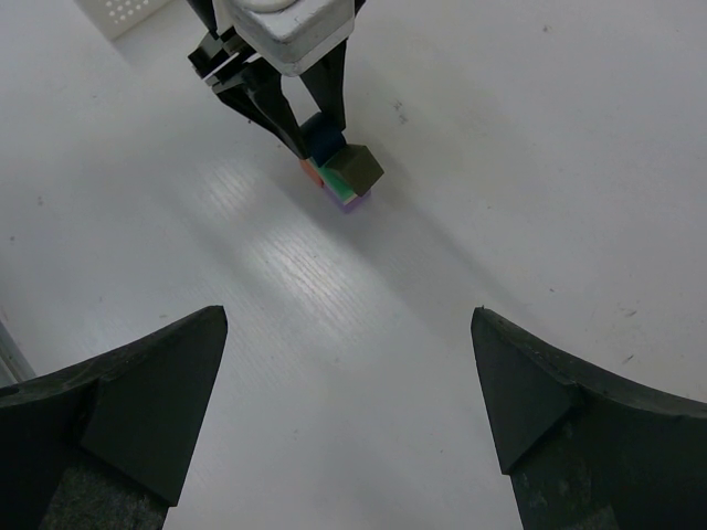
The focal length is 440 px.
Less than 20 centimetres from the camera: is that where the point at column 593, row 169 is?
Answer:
No.
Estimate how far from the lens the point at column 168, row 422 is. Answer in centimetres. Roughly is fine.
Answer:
11 centimetres.
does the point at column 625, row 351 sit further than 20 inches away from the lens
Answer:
No.
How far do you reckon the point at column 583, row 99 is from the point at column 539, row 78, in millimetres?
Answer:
45 millimetres.
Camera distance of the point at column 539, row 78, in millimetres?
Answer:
403 millimetres.
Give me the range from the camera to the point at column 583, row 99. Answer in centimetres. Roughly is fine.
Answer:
40 centimetres.
